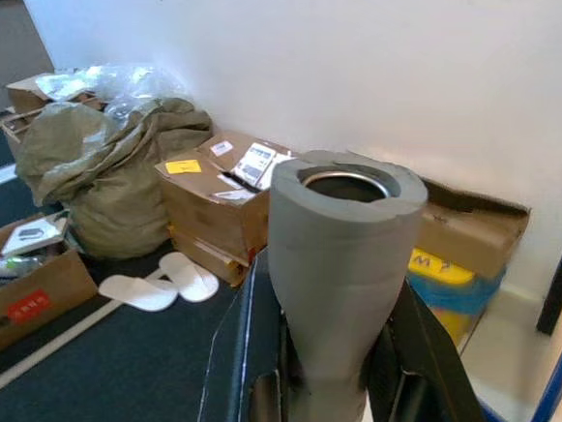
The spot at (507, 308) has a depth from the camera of 94 centimeters.
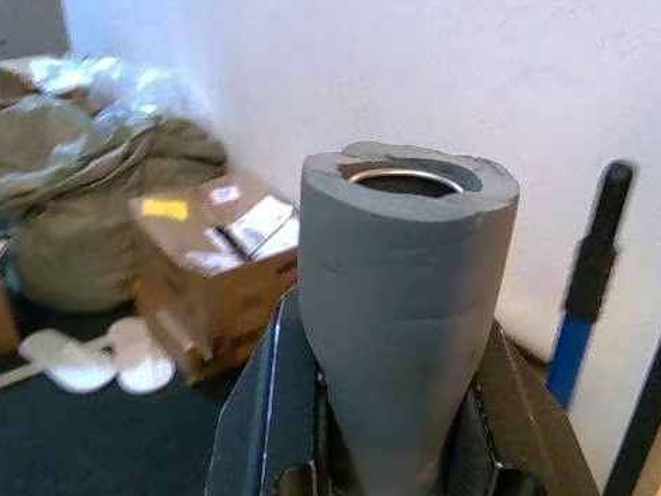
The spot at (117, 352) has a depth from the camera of 129 centimeters.
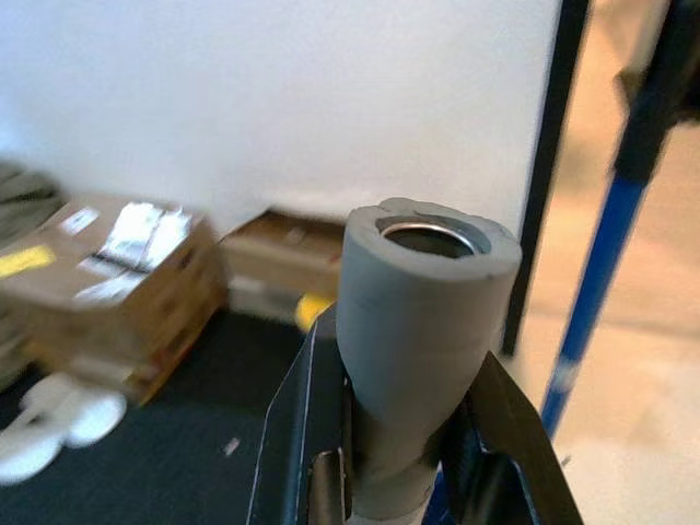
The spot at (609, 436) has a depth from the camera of 82 centimeters.
